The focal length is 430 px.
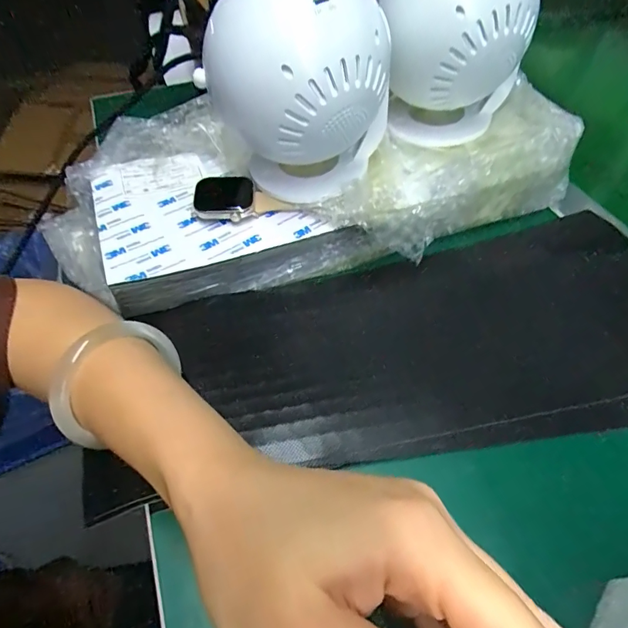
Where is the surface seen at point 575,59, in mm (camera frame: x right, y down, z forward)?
(437, -425, 716)

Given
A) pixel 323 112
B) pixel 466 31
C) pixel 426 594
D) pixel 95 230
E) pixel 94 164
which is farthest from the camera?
pixel 94 164

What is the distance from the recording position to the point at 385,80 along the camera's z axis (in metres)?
0.25

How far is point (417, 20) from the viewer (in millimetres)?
268

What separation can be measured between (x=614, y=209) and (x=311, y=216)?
738mm

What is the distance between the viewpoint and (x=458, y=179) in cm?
28.9

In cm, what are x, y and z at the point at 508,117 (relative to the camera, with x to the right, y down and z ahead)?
(15.3, -15.5, 33.8)

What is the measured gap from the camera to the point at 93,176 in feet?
1.04

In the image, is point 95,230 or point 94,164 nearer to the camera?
point 95,230

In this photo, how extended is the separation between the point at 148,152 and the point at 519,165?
276 millimetres

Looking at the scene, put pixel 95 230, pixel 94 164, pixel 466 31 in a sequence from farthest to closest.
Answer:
pixel 94 164, pixel 95 230, pixel 466 31

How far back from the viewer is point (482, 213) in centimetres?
32.1

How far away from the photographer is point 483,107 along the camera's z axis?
1.124 feet

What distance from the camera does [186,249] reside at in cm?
28.1

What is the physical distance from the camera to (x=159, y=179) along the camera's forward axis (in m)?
0.32

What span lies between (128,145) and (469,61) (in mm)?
250

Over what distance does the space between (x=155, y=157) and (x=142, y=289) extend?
12.5 cm

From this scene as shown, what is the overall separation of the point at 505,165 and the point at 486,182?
0.02m

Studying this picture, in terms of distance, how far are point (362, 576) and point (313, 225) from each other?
0.23 m

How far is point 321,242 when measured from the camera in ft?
0.96

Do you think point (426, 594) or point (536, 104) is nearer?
point (426, 594)

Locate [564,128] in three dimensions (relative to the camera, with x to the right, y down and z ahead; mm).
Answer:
(176, -130, 302)

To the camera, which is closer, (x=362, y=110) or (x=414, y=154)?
(x=362, y=110)
